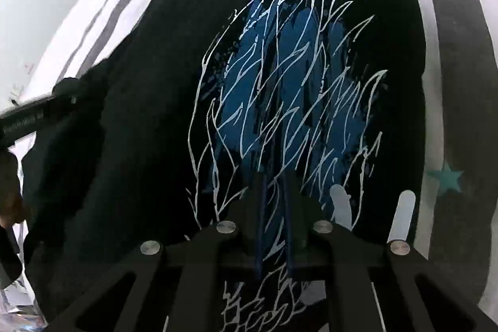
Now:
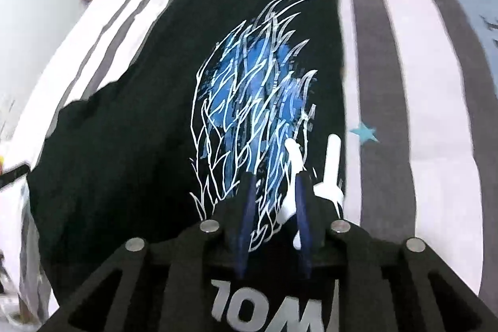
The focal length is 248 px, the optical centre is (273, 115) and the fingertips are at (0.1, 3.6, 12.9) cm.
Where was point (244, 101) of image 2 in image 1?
[272, 108]
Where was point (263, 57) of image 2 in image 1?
[304, 38]
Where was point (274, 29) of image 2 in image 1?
out of view
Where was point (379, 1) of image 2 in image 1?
out of view
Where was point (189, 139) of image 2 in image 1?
[185, 160]
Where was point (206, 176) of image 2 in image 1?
[209, 220]
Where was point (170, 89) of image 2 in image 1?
[167, 78]
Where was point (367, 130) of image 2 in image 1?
[451, 174]
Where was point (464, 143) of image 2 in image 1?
out of view
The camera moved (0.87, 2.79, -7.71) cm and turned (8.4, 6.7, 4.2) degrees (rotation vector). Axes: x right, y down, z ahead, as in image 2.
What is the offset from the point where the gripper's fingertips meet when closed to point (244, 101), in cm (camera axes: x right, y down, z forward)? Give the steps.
In image 1: (272, 108)
Lens distortion: small
Without the rotation = (272, 108) rotated by (-8.4, -6.7, -4.2) degrees = (244, 146)
Parallax in y = 146 - 101 = 45 px
Pixels from centre = 146 - 115 = 31 px
Depth = (focal length * move down - pixels from centre * move ahead) / parallax = (248 * 2.79 - 31 * (-7.71)) / 45 = (691.92 - (-239.01)) / 45 = 930.93 / 45 = 20.7 cm
Right of the camera = (x - centre x) * depth / focal length = (244 - 273) * 20.7 / 248 = -2.4 cm
Down from the camera = (y - centre y) * depth / focal length = (101 - 115) * 20.7 / 248 = -1.2 cm
From the fingertips = (right, down, depth) - fingertips = (-2.4, -1.2, 20.7) - (0.1, 3.6, 12.9) = (-2.5, -4.8, 7.8) cm
Between the fingers? no
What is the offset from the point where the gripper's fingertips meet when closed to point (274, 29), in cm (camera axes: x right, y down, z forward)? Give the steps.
In image 1: out of view, so can't triangulate
Estimated depth: about 23.3 cm
Right of the camera: about 0.1 cm
Down from the camera: about -8.5 cm
From the fingertips = (right, down, depth) - fingertips = (0.1, -8.5, 23.3) - (0.1, 3.6, 12.9) = (0.0, -12.1, 10.4) cm
Between the fingers? no
